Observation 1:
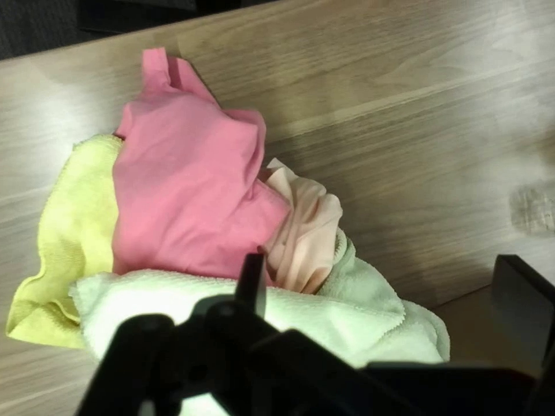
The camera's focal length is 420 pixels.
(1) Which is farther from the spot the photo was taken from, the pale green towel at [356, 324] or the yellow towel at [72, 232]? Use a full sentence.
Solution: Between the pale green towel at [356, 324] and the yellow towel at [72, 232], the greater distance from the camera belongs to the yellow towel.
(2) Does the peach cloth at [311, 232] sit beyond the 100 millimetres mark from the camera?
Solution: yes
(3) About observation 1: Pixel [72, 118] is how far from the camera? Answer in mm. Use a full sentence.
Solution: The z-distance from the camera to pixel [72, 118] is 375 millimetres.
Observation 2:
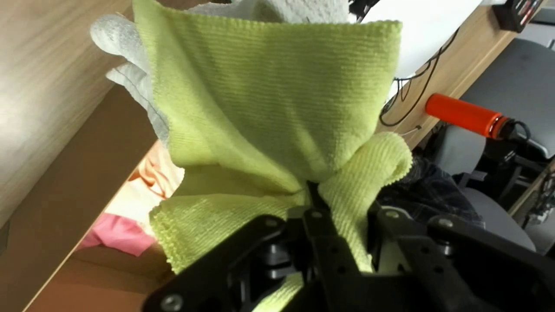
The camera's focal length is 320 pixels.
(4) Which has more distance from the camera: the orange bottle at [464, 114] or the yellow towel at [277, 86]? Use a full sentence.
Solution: Between the yellow towel at [277, 86] and the orange bottle at [464, 114], the more distant from the lens is the orange bottle.
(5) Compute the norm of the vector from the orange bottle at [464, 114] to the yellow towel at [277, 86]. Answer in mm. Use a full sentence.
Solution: The segment joining the orange bottle at [464, 114] and the yellow towel at [277, 86] has a length of 1038 millimetres.
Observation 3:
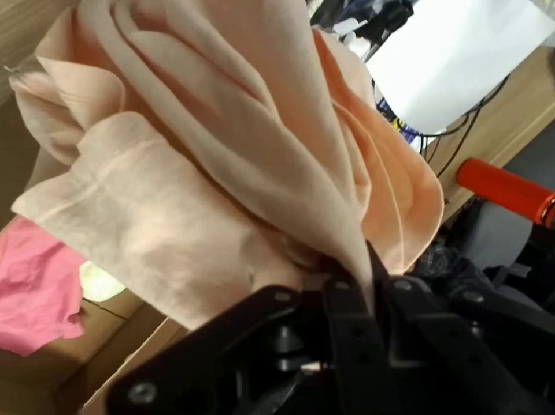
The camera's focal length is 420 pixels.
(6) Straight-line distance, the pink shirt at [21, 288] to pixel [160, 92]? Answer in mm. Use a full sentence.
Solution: The segment joining the pink shirt at [21, 288] and pixel [160, 92] has a length of 522 millimetres.
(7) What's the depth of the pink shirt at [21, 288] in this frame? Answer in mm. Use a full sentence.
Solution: The range from the camera to the pink shirt at [21, 288] is 560 millimetres.
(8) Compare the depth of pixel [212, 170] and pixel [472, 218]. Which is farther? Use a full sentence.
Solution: Between pixel [212, 170] and pixel [472, 218], the greater distance from the camera belongs to pixel [472, 218].
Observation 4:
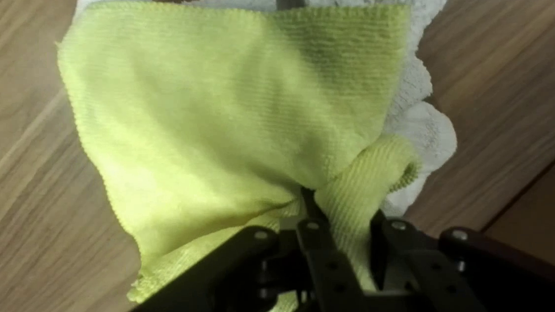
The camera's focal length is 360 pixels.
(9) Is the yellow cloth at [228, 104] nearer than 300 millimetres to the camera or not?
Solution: yes
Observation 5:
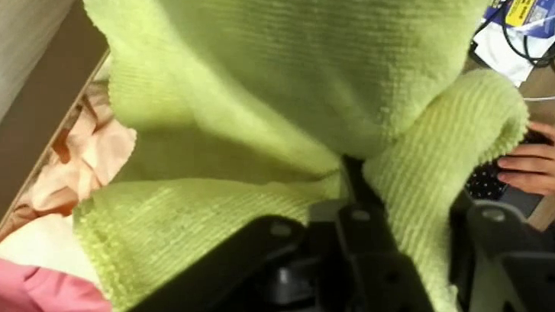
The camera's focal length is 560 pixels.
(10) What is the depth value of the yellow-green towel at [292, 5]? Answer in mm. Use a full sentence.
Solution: The yellow-green towel at [292, 5] is at a depth of 143 millimetres.
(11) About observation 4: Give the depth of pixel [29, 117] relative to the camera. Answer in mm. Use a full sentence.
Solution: Along the camera's viewing axis, pixel [29, 117] is 212 millimetres out.
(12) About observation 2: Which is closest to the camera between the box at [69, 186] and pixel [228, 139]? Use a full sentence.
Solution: Checking the box at [69, 186] against pixel [228, 139], the one with less depth is pixel [228, 139].
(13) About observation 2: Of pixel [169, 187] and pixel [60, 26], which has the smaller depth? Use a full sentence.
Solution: In the depth comparison of pixel [169, 187] and pixel [60, 26], the closer one is pixel [60, 26].
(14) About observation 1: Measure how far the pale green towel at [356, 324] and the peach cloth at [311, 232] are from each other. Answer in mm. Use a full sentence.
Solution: The pale green towel at [356, 324] and the peach cloth at [311, 232] are 64 millimetres apart.
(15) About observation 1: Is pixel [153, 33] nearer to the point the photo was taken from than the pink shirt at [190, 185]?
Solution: no
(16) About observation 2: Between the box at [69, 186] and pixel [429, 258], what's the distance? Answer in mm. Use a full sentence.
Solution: The estimated distance from pixel [429, 258] to the box at [69, 186] is 499 millimetres.
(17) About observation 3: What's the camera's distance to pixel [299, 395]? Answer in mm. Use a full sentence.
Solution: The depth of pixel [299, 395] is 88 millimetres.
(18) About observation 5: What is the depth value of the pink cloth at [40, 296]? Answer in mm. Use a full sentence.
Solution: The camera sees the pink cloth at [40, 296] at a depth of 695 millimetres.
